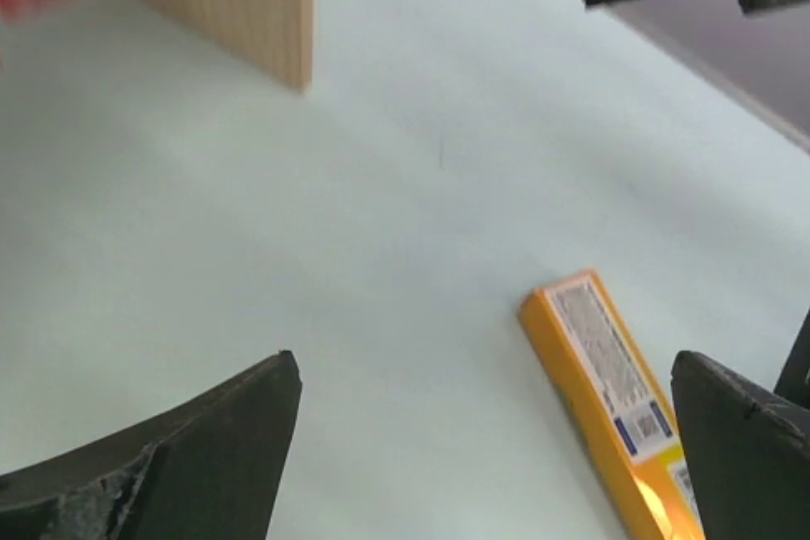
Question: Say whether the orange toothpaste carton @ (623, 412) is less than 5 in from the pincer tips. (Y/N)
Answer: N.

